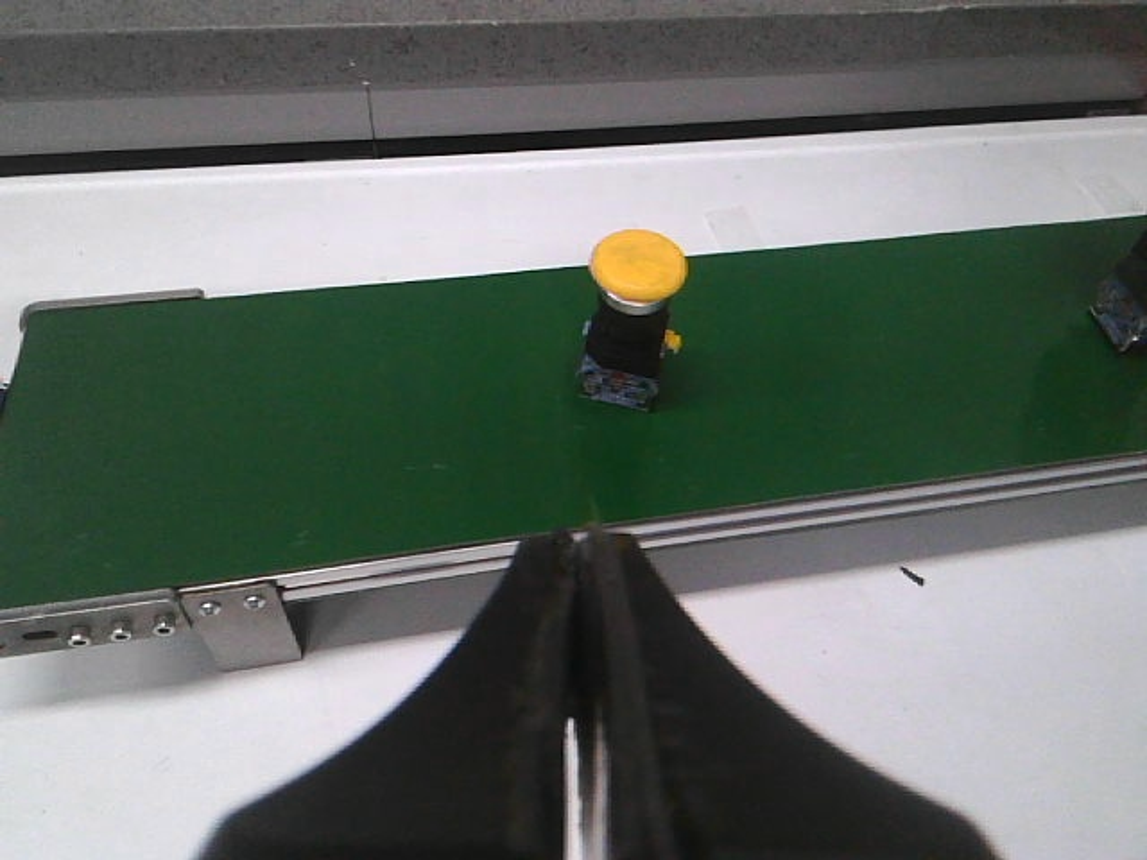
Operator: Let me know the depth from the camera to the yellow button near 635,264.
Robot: 336 millimetres
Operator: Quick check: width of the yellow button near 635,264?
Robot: 37 millimetres
